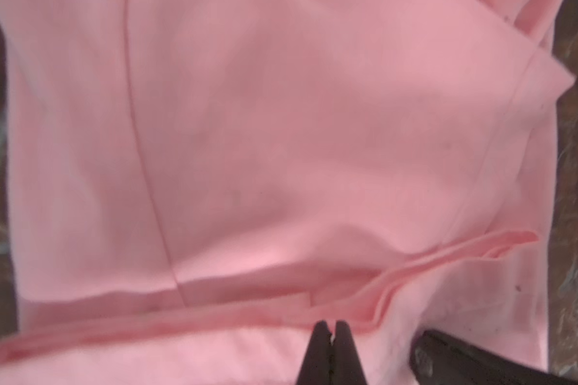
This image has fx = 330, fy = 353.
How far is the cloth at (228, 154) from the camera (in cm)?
12.9
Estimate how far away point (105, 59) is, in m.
0.106
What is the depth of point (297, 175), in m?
0.123
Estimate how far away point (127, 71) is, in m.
0.108
